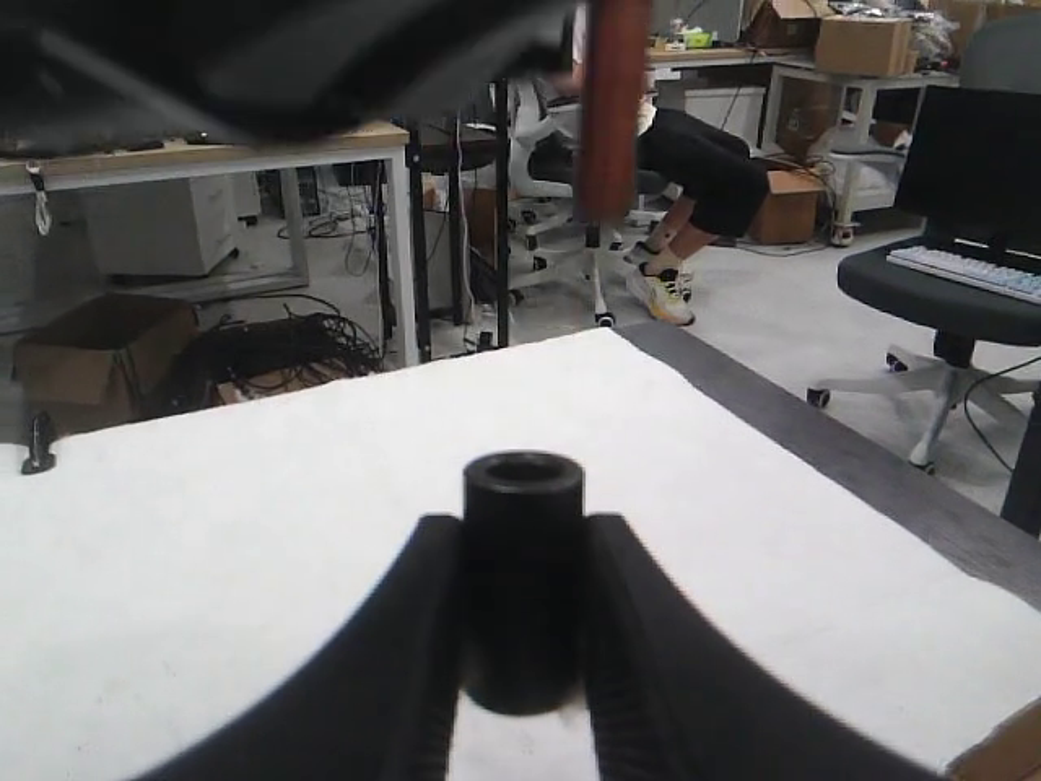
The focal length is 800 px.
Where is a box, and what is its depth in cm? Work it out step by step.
Pixel: (858, 47)
Opposite edges: (817, 44), (910, 48)
Span in pixels = √((910 − 817)² + (48 − 44)²) = 93 px
Physical span ≈ 31.9 cm
Distance from the camera = focal length × physical span / span in pixels = 800 × 31.9 / 93 = 274.4 cm
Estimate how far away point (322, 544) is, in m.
0.519
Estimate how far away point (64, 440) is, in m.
0.632
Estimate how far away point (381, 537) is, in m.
0.525
